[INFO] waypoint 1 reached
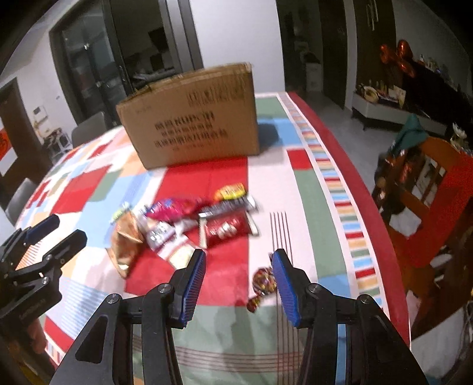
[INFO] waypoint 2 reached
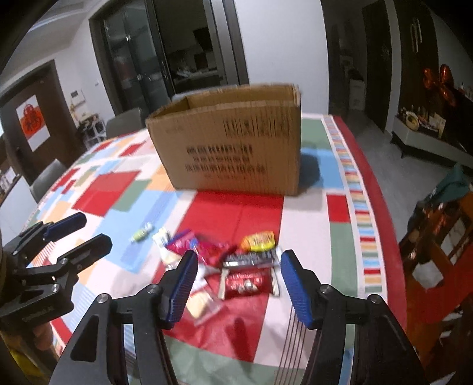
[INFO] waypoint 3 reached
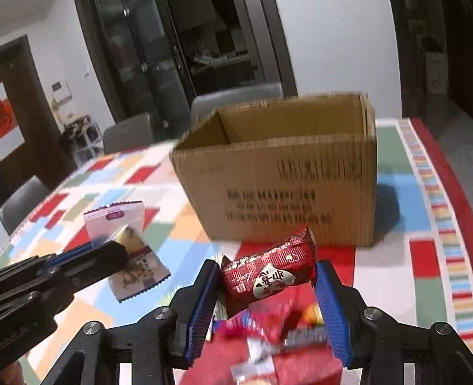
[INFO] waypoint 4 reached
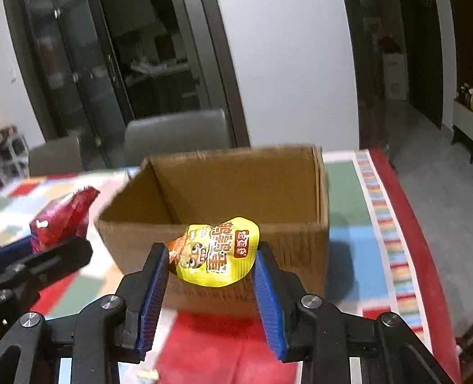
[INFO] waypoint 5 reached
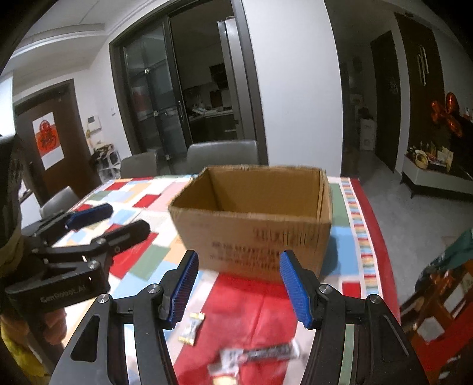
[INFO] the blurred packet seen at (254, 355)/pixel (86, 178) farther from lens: pixel (86, 178)
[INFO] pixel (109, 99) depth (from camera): 149.2 centimetres
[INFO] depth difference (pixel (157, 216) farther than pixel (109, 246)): 44.1 centimetres
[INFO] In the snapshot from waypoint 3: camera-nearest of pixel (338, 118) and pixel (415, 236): pixel (415, 236)
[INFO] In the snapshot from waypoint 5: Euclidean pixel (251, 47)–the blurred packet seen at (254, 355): 151.9 centimetres
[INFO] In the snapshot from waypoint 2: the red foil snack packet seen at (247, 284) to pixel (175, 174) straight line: 22.9 centimetres
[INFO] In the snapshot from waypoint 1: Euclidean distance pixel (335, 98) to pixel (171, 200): 315.8 centimetres
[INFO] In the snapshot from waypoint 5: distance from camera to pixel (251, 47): 94.1 centimetres
